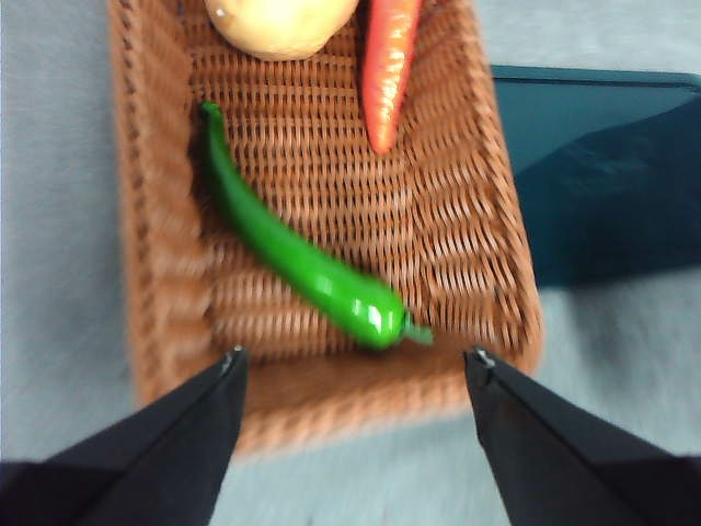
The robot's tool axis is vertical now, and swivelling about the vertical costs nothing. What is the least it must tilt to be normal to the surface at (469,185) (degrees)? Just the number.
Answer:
64
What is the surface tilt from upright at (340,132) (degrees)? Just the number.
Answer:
89
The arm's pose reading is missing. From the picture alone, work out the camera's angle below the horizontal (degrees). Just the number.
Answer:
69
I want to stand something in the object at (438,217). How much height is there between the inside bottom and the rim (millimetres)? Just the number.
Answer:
55
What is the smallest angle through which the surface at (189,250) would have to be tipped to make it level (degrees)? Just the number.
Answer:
70
